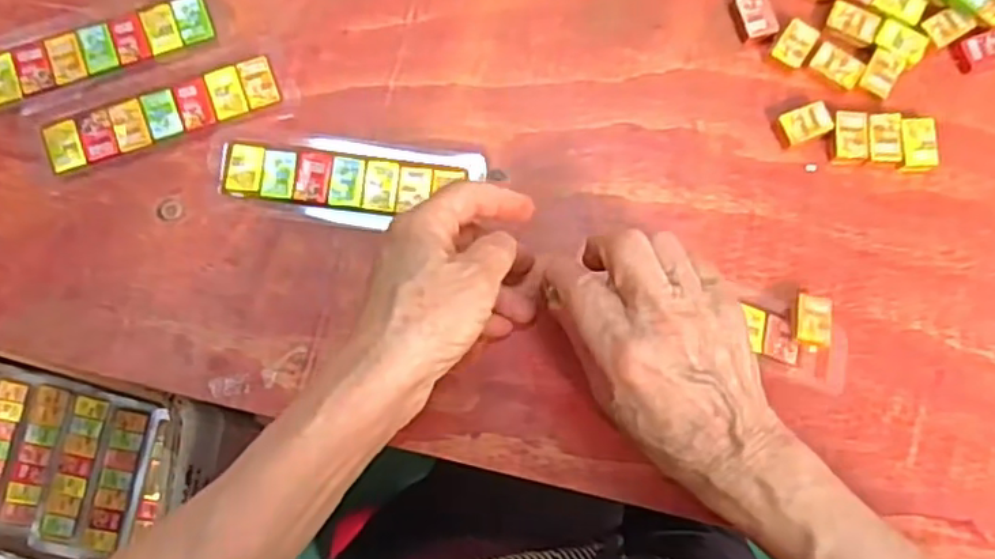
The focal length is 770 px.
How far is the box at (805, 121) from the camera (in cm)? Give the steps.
Endpoints: (779, 133), (832, 114)
Actual size ≈ 2.9 cm
Size in the image = √((832 − 779)² + (133 − 114)²) = 56 px
Distance = focal length × actual size ÷ size in the image = 770 × 2.9 ÷ 56 = 39.9 cm
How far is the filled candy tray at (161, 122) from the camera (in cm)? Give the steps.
Endpoints: (45, 153), (275, 78)
Actual size ≈ 12.4 cm
Size in the image = √((275 − 45)² + (153 − 78)²) = 242 px
Distance = focal length × actual size ÷ size in the image = 770 × 12.4 ÷ 242 = 39.5 cm
